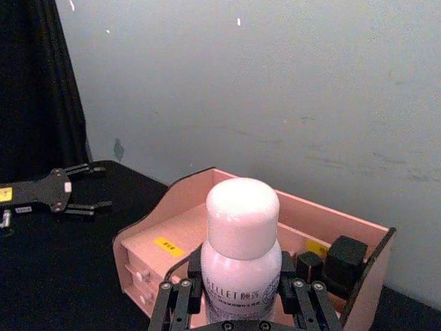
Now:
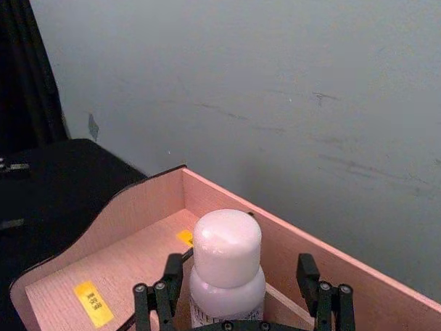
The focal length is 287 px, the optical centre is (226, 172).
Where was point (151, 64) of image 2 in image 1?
[180, 99]
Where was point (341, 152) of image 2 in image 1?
[319, 153]
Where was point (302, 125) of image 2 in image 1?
[293, 138]
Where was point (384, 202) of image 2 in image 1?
[348, 183]
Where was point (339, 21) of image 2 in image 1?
[312, 74]
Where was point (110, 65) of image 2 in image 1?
[142, 100]
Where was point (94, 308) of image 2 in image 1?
[170, 249]
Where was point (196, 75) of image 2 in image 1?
[217, 107]
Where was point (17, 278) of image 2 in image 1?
[116, 234]
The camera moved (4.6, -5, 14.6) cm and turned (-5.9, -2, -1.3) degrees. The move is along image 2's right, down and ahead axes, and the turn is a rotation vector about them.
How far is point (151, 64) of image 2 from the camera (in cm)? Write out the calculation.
In image 1: (180, 99)
Lens distortion: small
Corrected for the turn = (180, 99) rotated by (5.9, 2, 1.3) degrees = (191, 66)
Disparity in x = 191 − 151 = 40 px
Pixels from centre = 191 − 226 = -35 px
Depth = (focal length × move right − pixels from centre × move ahead) / disparity = (287 × 4.6 − (-35) × 14.6) / 40 = (1320.2 − (-511)) / 40 = 1831.2 / 40 = 45.8 cm
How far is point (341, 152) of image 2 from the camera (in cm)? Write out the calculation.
In image 1: (319, 153)
Lens distortion: small
Corrected for the turn = (319, 153) rotated by (5.9, 2, 1.3) degrees = (332, 125)
Disparity in y = 125 − 152 = -27 px
Pixels from centre = 125 − 172 = -47 px
Depth = (focal length × move down − pixels from centre × move ahead) / disparity = (287 × (-5) − (-47) × 14.6) / (-27) = (-1435 − (-686.2)) / (-27) = -748.8 / (-27) = 27.7 cm
